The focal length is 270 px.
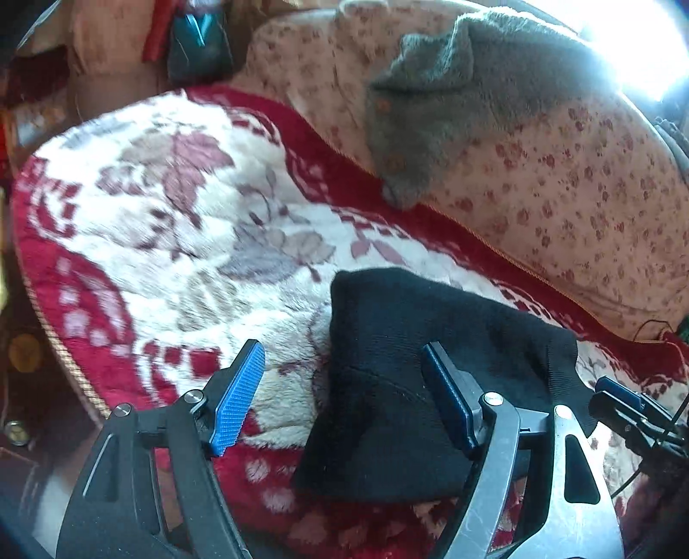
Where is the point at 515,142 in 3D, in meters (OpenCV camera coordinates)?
(0.337, -0.268, 0.379)

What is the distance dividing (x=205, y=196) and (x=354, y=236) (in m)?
0.196

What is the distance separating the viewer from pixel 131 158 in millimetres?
217

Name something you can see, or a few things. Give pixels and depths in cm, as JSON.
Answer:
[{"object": "pants", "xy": [387, 423], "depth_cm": 12.1}, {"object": "blanket", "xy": [172, 206], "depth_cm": 24.0}]

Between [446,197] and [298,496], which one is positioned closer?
[298,496]

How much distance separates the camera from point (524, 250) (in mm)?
411

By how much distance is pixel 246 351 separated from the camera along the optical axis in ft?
0.341

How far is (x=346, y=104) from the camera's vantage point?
441 millimetres

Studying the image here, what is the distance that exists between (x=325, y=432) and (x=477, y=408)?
0.273 ft

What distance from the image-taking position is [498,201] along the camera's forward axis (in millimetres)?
406

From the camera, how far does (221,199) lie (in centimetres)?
29.0

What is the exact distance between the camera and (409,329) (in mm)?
159

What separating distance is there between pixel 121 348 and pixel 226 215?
19.9 centimetres

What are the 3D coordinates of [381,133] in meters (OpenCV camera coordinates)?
(0.073, -0.267, 0.423)

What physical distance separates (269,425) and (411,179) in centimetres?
41.0

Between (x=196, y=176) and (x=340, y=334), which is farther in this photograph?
(x=196, y=176)

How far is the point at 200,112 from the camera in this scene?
1.076 feet

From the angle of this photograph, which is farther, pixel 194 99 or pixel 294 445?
pixel 194 99
